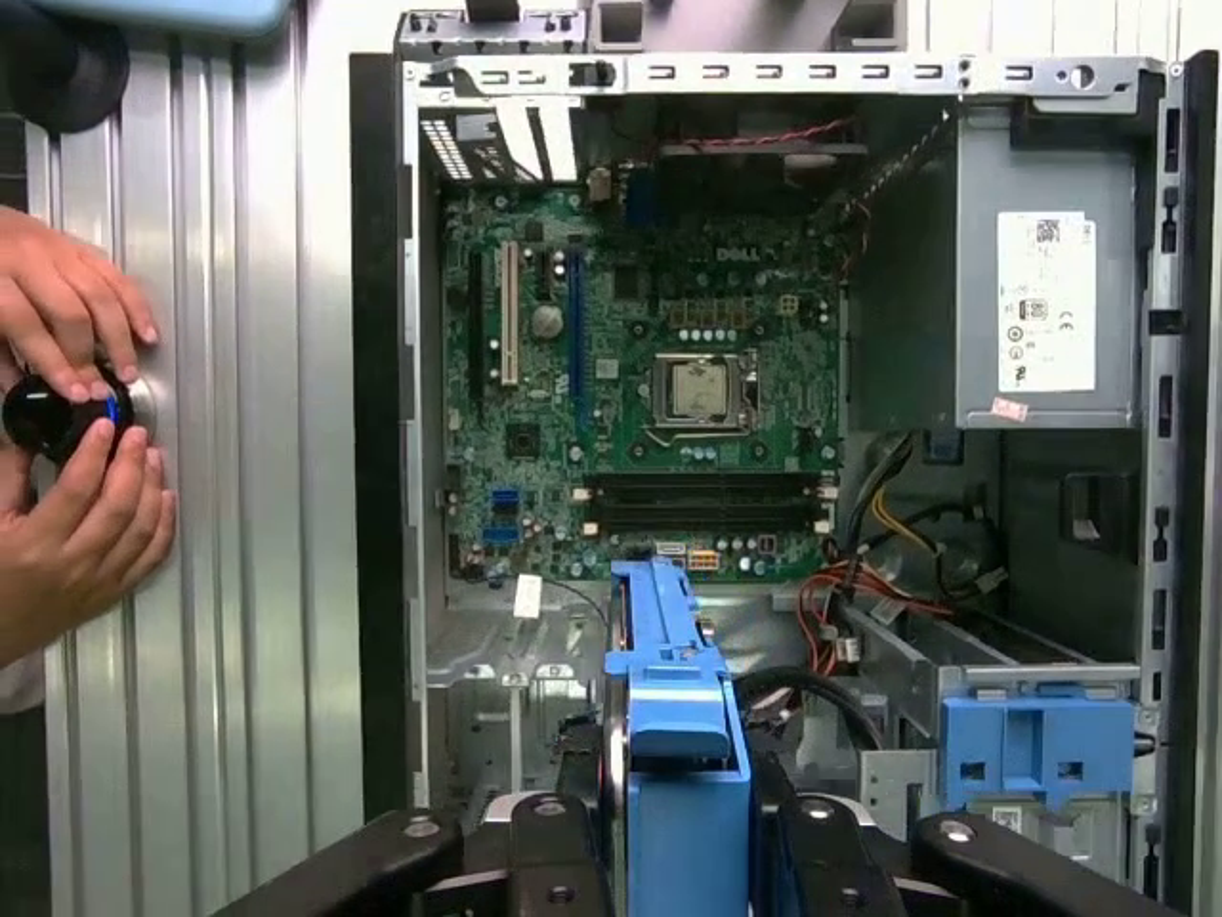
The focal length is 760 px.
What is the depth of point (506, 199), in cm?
46.3
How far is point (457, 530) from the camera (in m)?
0.472
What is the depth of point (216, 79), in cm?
47.7
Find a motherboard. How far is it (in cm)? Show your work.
Location: (642, 358)
Edges: (445, 370), (838, 377)
Size in pixels = √((838 − 445)² + (377 − 370)²) = 393 px
Physical size ≈ 24.5 cm
Depth = focal length × physical size ÷ size in pixels = 760 × 24.5 ÷ 393 = 47.4 cm
